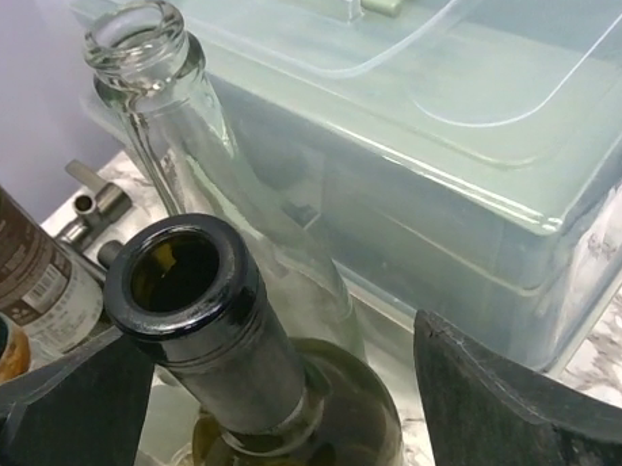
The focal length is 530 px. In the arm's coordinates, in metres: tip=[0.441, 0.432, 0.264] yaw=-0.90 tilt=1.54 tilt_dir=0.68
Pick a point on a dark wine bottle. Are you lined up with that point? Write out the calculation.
Dark wine bottle: at (297, 432)
Spot straight below the gripper: (297, 359)
Gap right in the image ~ 0.001 m
Gap up in the image ~ -0.025 m
Image right, in the arm's axes = (cos(yaw), sin(yaw)) = (cos(-0.90), sin(-0.90)) = (0.622, -0.783)
Image up, in the arm's axes = (-sin(yaw), cos(yaw)) = (0.783, 0.622)
Move = gap right * image right + gap up * image up = 0.001 * (0.622, -0.783) + (-0.025) * (0.783, 0.622) = (-0.019, -0.016) m
Goal = tip + move = (0.441, 0.432) + (-0.019, -0.016) = (0.422, 0.416) m
Distance to move = sqrt((-0.019)**2 + (-0.016)**2) = 0.025 m
Lined up (within 0.02 m)? 0.025 >= 0.02, so no
